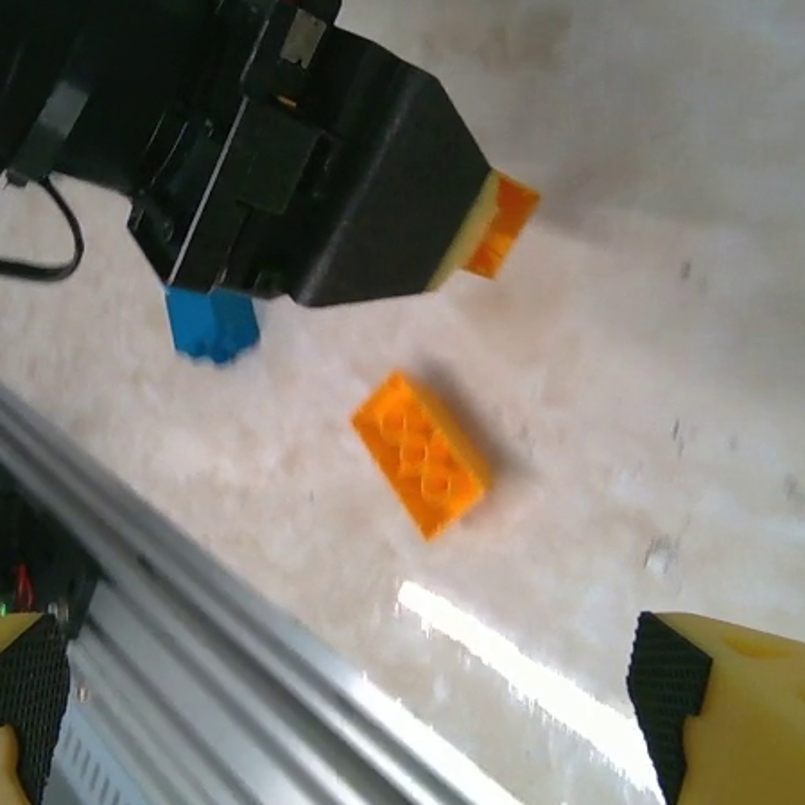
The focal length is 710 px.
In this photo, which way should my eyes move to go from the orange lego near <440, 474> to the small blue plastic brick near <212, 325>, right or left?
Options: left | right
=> left
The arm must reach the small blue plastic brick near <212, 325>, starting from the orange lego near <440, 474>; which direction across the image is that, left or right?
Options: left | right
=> left
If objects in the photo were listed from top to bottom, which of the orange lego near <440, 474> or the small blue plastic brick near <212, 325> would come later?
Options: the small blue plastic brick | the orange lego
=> the orange lego
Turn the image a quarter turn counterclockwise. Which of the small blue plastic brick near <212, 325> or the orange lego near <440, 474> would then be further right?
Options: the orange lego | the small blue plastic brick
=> the orange lego
